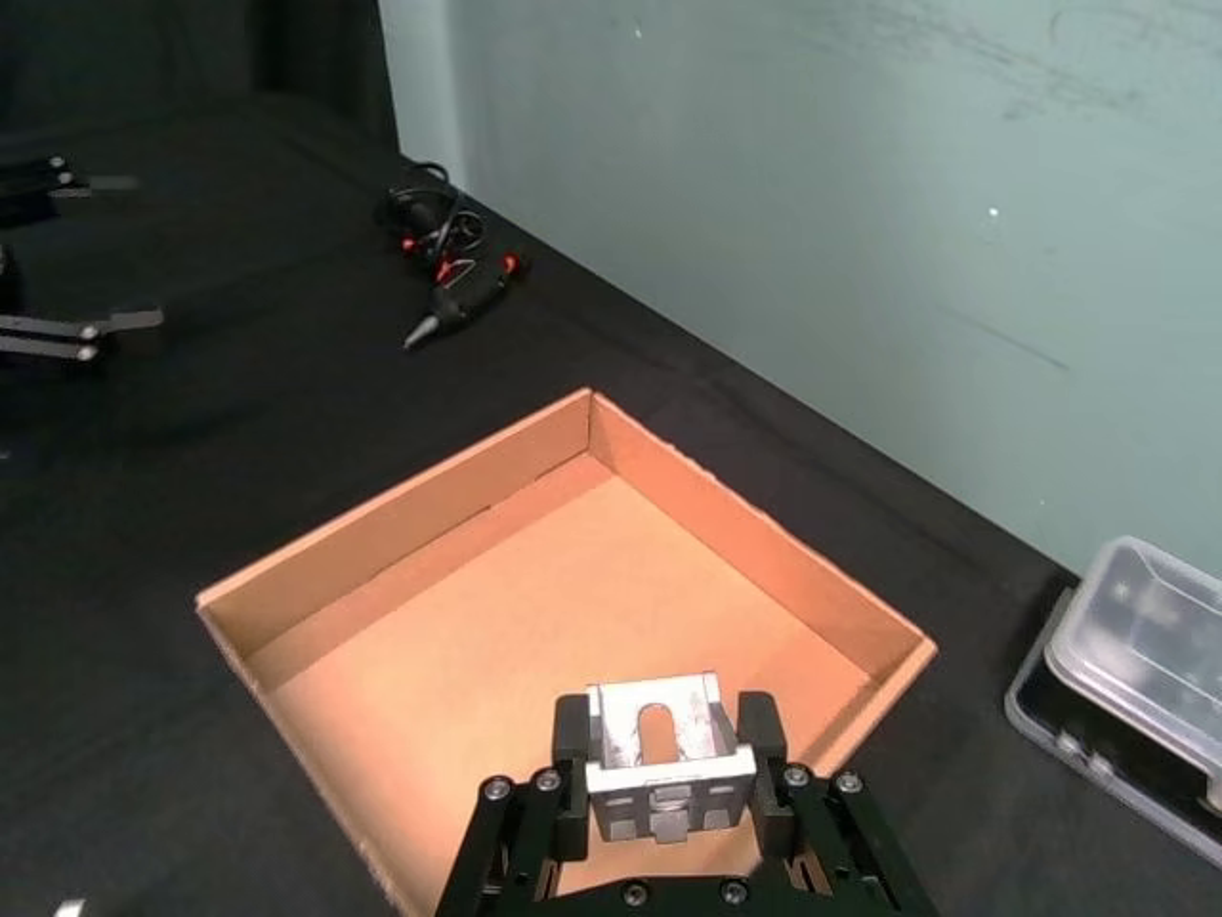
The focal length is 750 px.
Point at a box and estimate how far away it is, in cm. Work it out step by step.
Position in the image: (409, 640)
Edge pixels: (318, 784), (789, 536)
Size in the image = sqrt((789 - 318)^2 + (784 - 536)^2) = 532 px
True size: about 21.1 cm
Distance from the camera = focal length * true size / size in the image = 750 * 21.1 / 532 = 29.7 cm
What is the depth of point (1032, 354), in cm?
61.2
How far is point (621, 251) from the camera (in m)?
0.934
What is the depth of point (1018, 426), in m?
0.651
